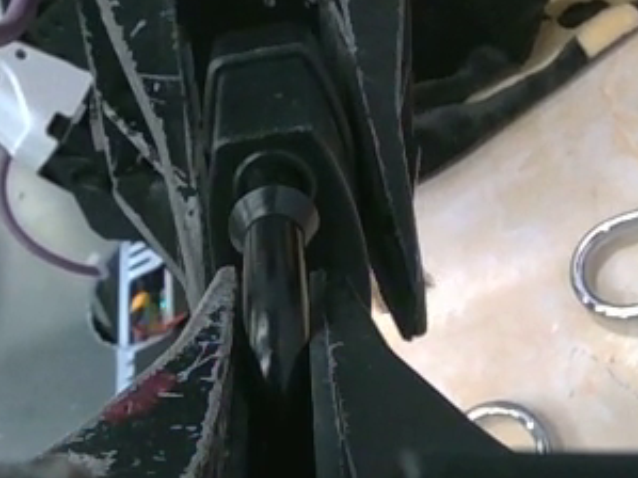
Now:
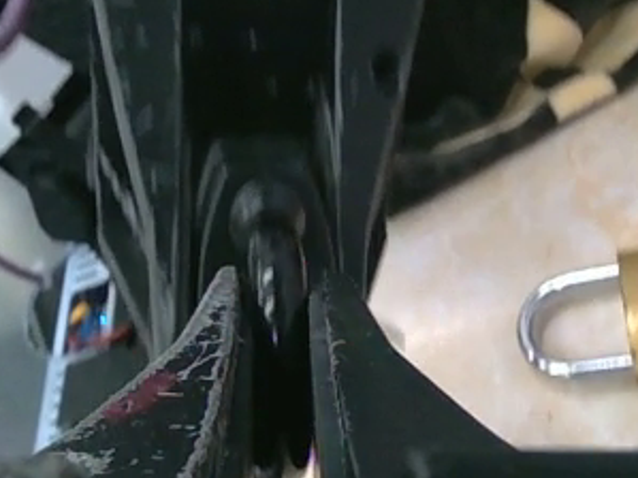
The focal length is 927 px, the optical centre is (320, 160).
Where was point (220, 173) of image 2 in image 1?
moved
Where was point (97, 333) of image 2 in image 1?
[159, 320]
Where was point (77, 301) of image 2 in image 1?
[136, 290]
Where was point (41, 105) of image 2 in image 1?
[72, 113]
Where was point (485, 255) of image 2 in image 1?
[530, 202]
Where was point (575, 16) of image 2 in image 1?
out of view
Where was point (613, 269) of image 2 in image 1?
out of view
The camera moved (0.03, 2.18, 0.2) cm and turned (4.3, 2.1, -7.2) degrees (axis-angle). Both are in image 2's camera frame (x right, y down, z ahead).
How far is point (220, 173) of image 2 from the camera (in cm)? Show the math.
Same point in image 1: it moved, so can't triangulate
Depth by eye ≈ 19.9 cm
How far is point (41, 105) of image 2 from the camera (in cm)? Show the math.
Same point in image 1: (72, 113)
Lens distortion: small
With the camera's turn undone = (72, 113) rotated by (-4.3, -2.1, 7.2) degrees = (39, 149)
Shift in y = 149 − 105 = 44 px
Pixels from centre = 149 − 160 = -11 px
Depth = (focal length × move down − pixels from centre × move ahead) ÷ shift = (927 × 2.18 − (-11) × 0.2) ÷ 44 = (2020.86 − (-2.2)) ÷ 44 = 2023.06 ÷ 44 = 46.0 cm
